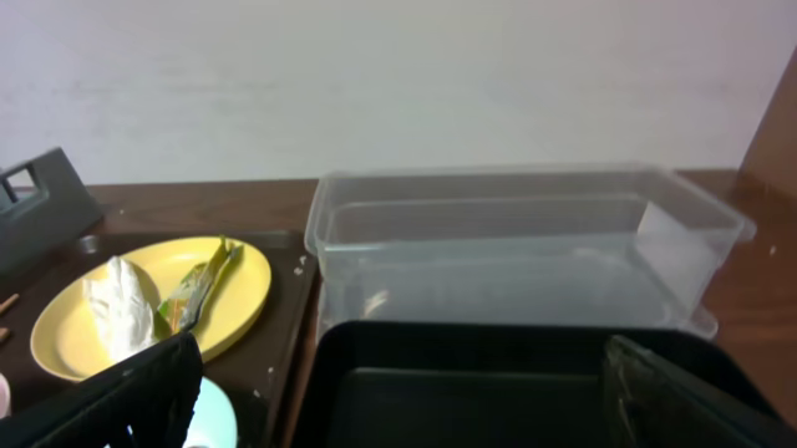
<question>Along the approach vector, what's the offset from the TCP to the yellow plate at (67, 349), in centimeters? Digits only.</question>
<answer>17.3</answer>
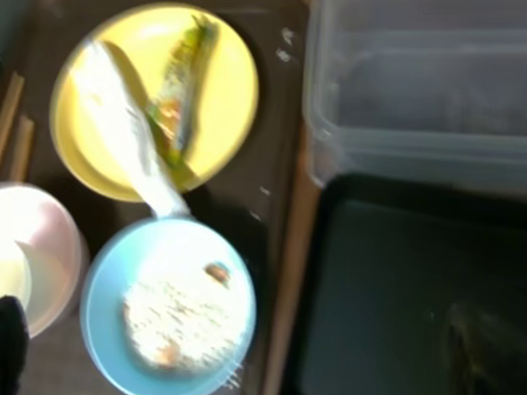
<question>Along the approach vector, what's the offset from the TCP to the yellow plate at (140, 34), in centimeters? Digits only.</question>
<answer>36.5</answer>
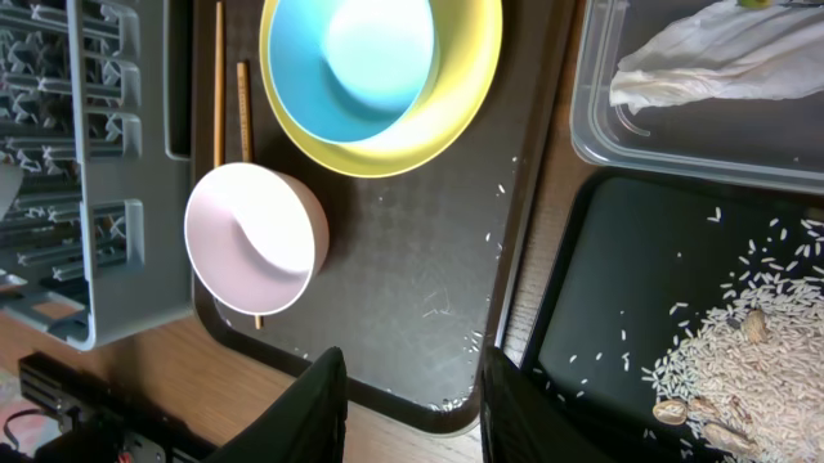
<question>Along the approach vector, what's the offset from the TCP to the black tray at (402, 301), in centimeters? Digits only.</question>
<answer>20.8</answer>
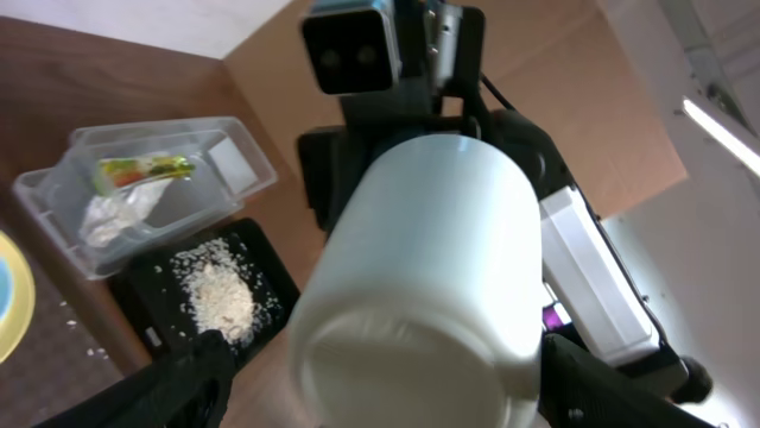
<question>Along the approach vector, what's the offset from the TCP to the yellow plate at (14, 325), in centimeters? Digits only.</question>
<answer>18.5</answer>
